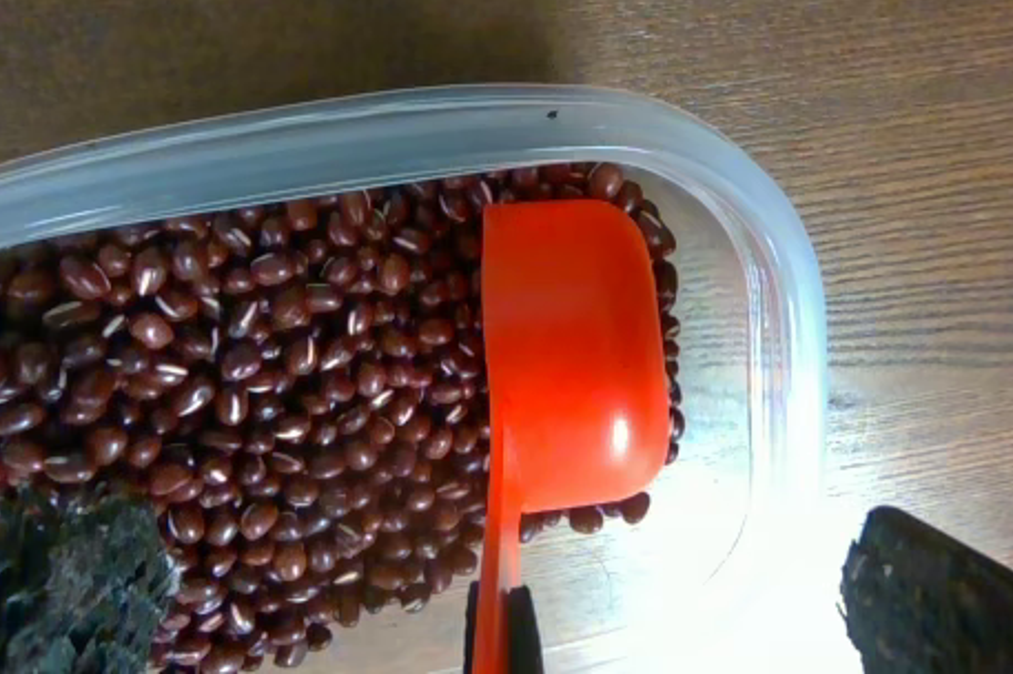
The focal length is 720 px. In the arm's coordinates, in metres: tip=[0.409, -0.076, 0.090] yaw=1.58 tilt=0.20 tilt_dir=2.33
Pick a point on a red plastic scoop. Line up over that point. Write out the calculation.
Red plastic scoop: at (568, 276)
Spot straight below the gripper: (479, 377)
Offset right in the picture ~ 0.014 m
Offset up in the picture ~ 0.025 m
Picture right, in the arm's axes = (cos(yaw), sin(yaw)) = (cos(1.58), sin(1.58)) = (-0.009, 1.000)
Picture up, in the arm's axes = (-sin(yaw), cos(yaw)) = (-1.000, -0.009)
Move = offset right * picture right + offset up * picture up = 0.014 * (-0.009, 1.000) + 0.025 * (-1.000, -0.009) = (-0.025, 0.014) m
Target = tip + move = (0.409, -0.076) + (-0.025, 0.014) = (0.384, -0.062) m
Distance to move = sqrt((-0.025)**2 + 0.014**2) = 0.029 m
Lined up to begin with (within 0.02 m)? 0.029 >= 0.02, so no
